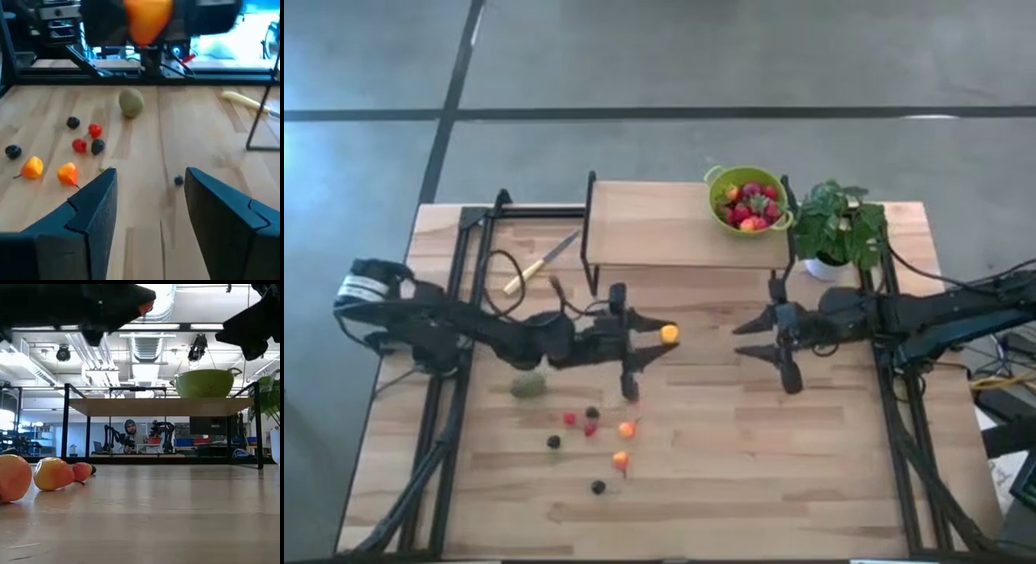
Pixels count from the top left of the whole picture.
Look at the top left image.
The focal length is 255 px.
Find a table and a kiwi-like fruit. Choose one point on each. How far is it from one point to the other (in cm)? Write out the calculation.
Table: at (219, 136), depth: about 46.9 cm
Kiwi-like fruit: at (131, 101), depth: about 50.7 cm
Gap across the image: about 17.7 cm
Depth gap = 50.7 - 46.9 = 3.8 cm
Total distance = sqrt(gap across the image^2 + depth gap^2) = sqrt(17.7^2 + 3.8^2) = 18.1 cm
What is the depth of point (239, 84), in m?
0.63
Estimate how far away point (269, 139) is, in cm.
45.8
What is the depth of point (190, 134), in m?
0.47
